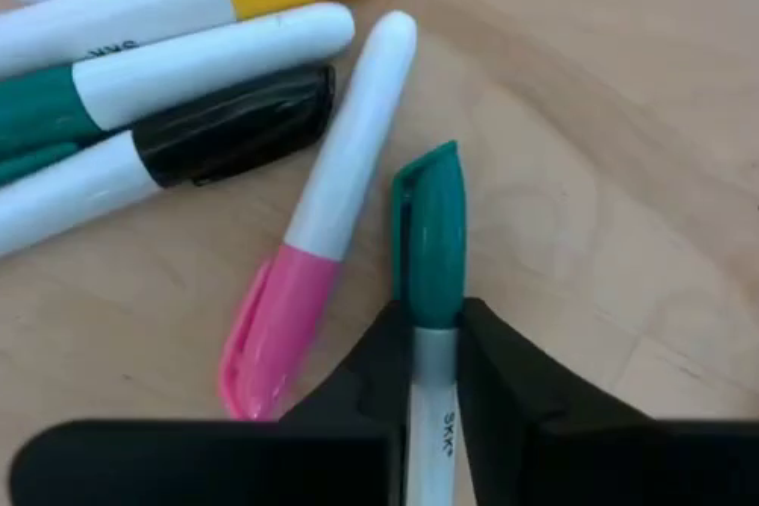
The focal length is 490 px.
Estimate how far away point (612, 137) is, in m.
0.101
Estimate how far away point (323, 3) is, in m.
0.086
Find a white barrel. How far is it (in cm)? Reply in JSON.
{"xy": [97, 181], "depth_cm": 8.0}
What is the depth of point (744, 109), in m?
0.107
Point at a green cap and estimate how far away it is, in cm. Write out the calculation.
Pixel: (427, 182)
Edge pixels: (429, 153), (429, 327)
Size in pixels = 327 − 153 = 174 px
Physical size ≈ 3.2 cm
Depth = focal length × physical size ÷ size in pixels = 490 × 3.2 ÷ 174 = 9.0 cm
